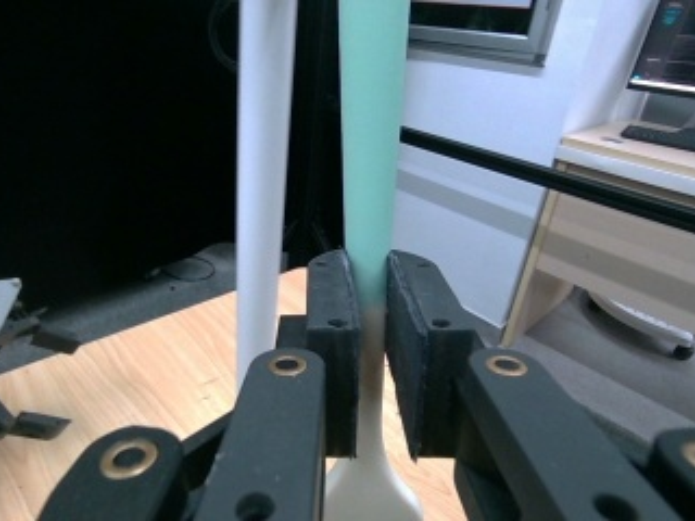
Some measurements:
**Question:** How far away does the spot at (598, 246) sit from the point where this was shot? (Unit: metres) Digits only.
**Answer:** 1.3

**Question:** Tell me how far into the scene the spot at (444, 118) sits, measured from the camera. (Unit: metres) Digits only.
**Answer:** 1.5

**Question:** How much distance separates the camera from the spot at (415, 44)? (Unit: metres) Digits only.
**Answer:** 1.5

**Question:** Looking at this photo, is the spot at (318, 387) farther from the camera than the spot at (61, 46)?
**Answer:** Nope

